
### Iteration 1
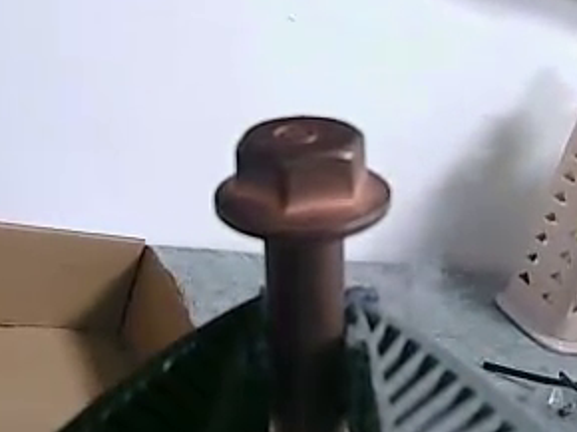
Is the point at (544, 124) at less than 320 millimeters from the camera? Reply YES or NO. NO
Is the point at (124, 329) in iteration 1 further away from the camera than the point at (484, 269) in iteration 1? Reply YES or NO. NO

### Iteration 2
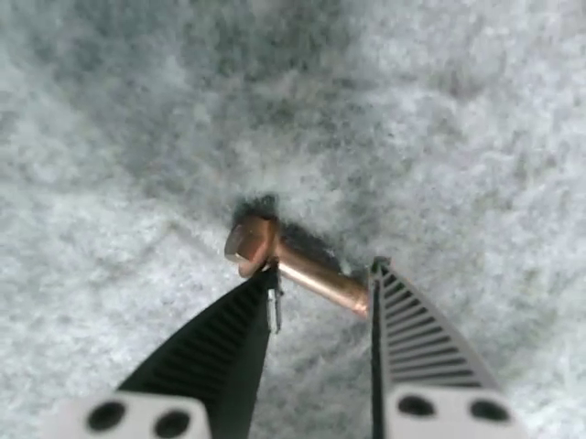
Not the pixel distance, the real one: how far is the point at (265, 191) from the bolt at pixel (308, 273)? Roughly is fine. 30 millimeters
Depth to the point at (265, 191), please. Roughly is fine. 125 millimeters
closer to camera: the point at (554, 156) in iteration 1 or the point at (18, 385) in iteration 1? the point at (18, 385) in iteration 1
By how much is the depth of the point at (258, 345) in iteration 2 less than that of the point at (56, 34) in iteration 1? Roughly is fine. 360 millimeters

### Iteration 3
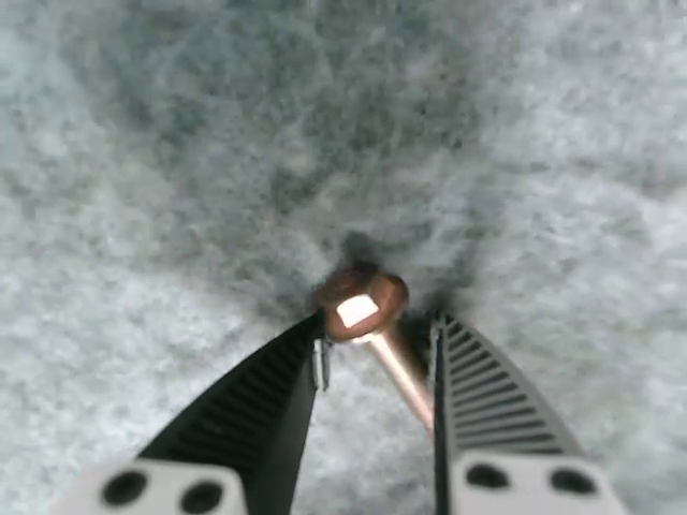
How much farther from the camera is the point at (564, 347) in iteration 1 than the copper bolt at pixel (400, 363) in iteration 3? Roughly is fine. 548 millimeters

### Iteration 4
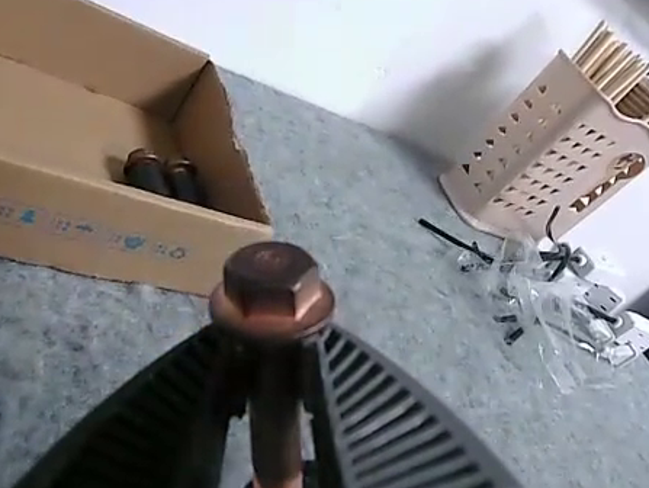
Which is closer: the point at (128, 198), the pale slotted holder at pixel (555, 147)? the point at (128, 198)
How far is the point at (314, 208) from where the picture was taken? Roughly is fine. 452 millimeters
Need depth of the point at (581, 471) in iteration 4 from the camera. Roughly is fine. 432 millimeters
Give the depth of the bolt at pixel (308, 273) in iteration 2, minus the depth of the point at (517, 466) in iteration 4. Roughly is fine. -257 millimeters
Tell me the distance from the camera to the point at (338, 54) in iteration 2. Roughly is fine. 114 millimeters
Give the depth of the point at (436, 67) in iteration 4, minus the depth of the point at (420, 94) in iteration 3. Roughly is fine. 538 millimeters
